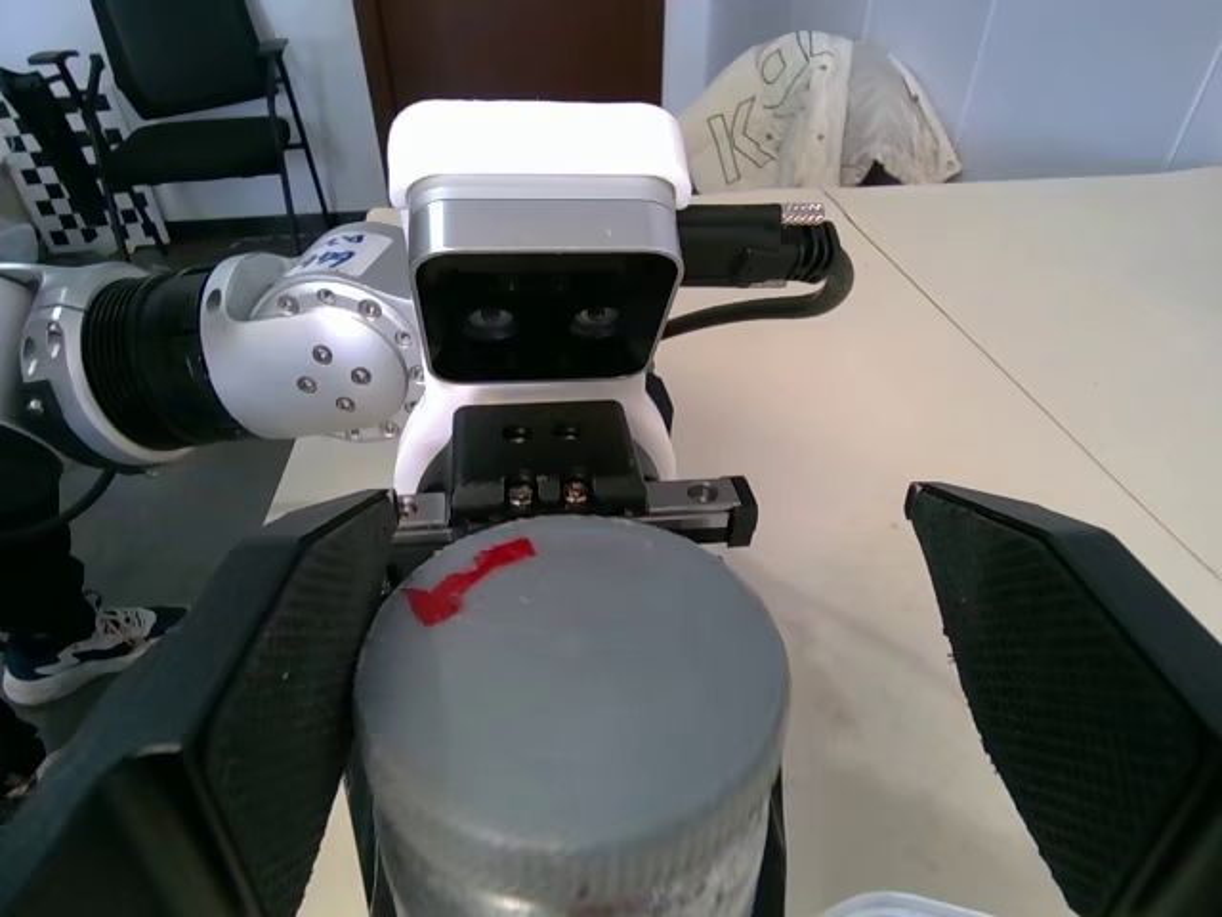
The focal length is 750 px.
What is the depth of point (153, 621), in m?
1.205
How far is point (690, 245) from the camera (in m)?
0.135
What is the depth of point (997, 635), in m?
0.081
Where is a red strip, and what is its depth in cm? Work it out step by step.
Position in the image: (440, 602)
Opposite edges: (412, 610), (533, 552)
Size in pixels = sqrt((533 - 412)^2 + (610 - 552)^2) = 134 px
True size ≈ 1.5 cm
Depth = focal length * true size / size in pixels = 750 * 1.5 / 134 = 8.4 cm
